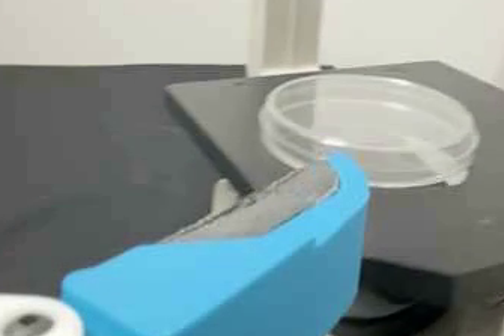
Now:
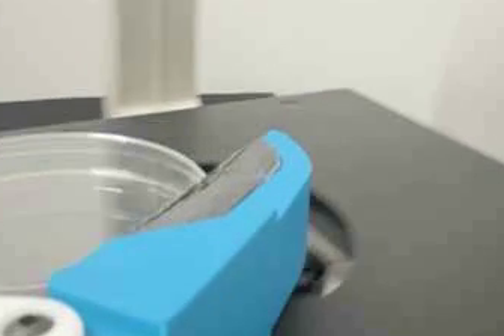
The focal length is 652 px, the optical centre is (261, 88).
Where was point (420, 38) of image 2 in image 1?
[484, 67]
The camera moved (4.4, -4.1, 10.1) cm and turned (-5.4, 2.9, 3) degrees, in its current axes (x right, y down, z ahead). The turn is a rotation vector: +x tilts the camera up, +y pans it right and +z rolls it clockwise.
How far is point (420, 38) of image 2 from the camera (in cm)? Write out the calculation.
Same point in image 1: (484, 67)
Lens distortion: small
Without the rotation = (484, 67) rotated by (5.4, -2.9, -3) degrees = (446, -5)
Parallax in y = -5 - 38 = -43 px
Pixels from centre = -5 - 88 = -93 px
Depth = (focal length * move down - pixels from centre * move ahead) / parallax = (652 * (-4.1) - (-93) * 10.1) / (-43) = (-2673.2 - (-939.3)) / (-43) = -1733.9 / (-43) = 40.3 cm
